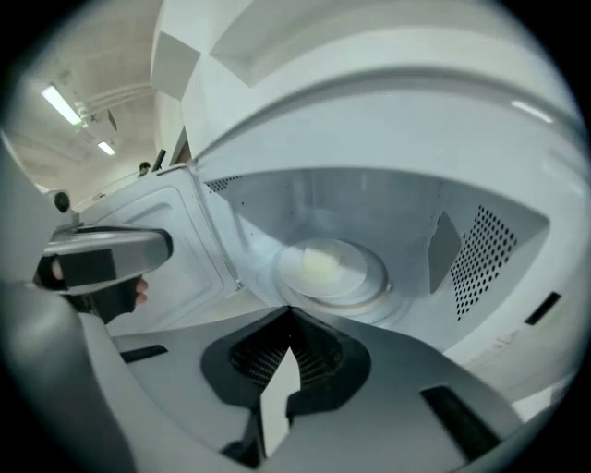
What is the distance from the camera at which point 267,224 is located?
29.2 centimetres

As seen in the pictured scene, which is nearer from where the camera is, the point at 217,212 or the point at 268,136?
the point at 268,136

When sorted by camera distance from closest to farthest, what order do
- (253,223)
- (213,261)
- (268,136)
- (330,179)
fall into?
(268,136), (213,261), (253,223), (330,179)

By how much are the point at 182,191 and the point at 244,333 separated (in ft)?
0.614

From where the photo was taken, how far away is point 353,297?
0.193 m

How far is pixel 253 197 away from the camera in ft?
0.804

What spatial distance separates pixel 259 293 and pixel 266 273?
42 mm

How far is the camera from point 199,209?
17.4cm

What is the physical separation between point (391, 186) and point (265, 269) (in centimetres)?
30.9

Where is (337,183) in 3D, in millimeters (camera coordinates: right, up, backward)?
(102, 129, -319)

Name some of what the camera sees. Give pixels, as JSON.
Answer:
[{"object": "white plate", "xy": [343, 278]}, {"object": "perforated vent", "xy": [486, 253]}]

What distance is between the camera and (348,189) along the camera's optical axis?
1.009 feet

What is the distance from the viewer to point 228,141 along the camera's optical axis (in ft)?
0.272

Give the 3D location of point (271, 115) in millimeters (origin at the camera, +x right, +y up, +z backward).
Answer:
(-11, 57, -53)

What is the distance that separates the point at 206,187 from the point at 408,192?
13.69 inches

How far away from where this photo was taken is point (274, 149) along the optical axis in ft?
0.210

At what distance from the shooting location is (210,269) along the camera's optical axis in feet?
0.709

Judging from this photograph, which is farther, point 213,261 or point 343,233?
point 343,233
